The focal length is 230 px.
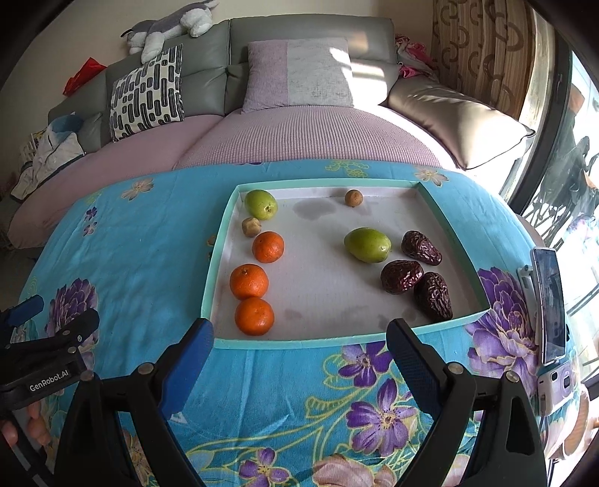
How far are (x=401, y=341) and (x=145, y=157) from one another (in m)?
0.74

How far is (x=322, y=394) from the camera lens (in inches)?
6.78

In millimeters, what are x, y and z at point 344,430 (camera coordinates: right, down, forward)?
(39, 144, 149)

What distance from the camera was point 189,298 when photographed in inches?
9.28

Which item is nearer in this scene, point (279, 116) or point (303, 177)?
point (303, 177)

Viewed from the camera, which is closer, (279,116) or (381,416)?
(381,416)

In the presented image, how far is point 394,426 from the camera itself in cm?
14.6

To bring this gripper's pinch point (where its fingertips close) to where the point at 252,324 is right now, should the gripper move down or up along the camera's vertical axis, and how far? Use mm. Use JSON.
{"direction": "down", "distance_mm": 21}

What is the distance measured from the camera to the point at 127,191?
389 millimetres

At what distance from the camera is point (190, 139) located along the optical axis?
2.047 feet

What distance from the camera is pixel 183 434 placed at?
0.14 m

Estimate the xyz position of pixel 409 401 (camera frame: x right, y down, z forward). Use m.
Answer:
(0.099, 0.129, 0.159)

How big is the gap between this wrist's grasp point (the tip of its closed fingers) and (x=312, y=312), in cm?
9.6

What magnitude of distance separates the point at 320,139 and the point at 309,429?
52.6cm

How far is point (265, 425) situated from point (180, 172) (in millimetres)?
465

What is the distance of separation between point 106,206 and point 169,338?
37.9cm

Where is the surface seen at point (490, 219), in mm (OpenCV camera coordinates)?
(346, -69, 301)

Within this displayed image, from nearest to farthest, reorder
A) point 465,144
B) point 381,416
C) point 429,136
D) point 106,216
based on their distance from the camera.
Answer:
point 381,416
point 106,216
point 465,144
point 429,136

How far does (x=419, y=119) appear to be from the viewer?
0.59 m

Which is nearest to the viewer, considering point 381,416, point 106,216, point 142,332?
point 381,416

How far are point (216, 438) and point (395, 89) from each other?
1.14 metres

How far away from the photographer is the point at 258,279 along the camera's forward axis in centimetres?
21.5

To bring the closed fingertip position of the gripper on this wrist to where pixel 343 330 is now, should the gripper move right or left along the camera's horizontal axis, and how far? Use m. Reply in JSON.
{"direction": "right", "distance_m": 0.042}

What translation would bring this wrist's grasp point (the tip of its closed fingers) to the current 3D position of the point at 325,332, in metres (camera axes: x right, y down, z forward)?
(0.024, 0.035, 0.080)

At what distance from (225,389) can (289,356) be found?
0.07 meters

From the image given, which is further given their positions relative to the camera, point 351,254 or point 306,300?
point 351,254

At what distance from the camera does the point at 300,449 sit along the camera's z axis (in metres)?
0.14
